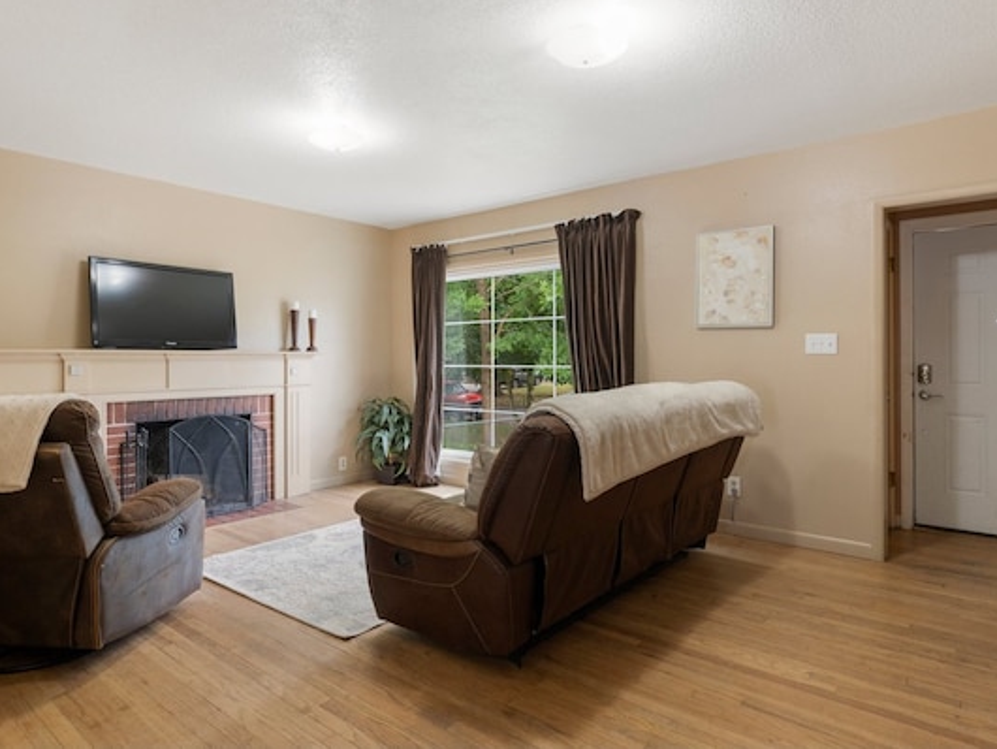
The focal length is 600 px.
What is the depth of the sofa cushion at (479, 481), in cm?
235.7
